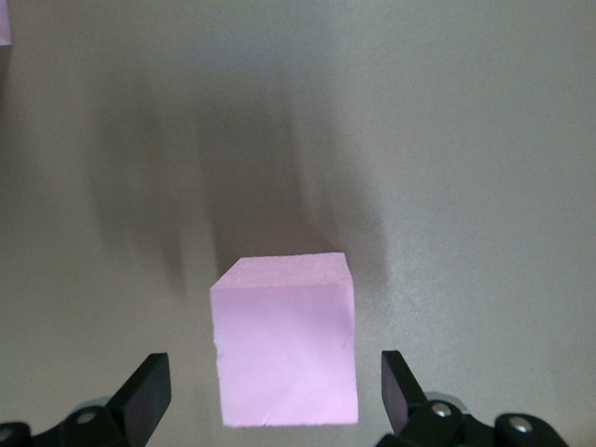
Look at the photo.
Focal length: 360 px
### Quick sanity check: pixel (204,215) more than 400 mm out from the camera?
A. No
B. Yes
A.

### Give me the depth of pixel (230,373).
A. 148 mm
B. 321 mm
A.

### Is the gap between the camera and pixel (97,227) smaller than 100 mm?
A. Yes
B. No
B.

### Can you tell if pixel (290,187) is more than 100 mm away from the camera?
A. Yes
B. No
A.

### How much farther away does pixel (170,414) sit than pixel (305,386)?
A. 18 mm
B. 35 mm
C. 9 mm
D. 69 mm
D.

